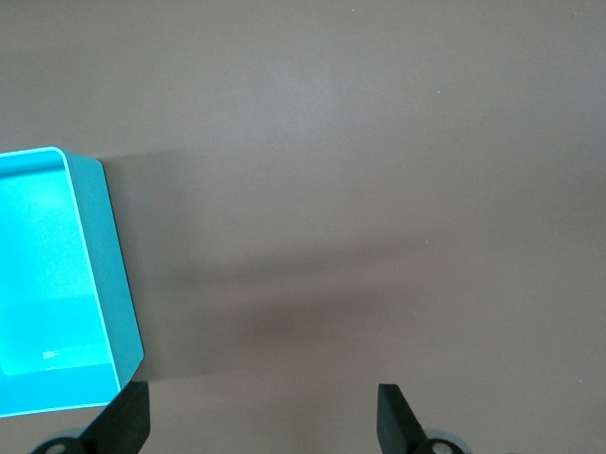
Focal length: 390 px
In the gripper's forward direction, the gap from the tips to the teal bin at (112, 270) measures 340 millimeters.
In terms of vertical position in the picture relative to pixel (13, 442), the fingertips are further up.
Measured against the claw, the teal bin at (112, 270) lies left.
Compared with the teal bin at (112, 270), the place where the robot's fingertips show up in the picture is lower.
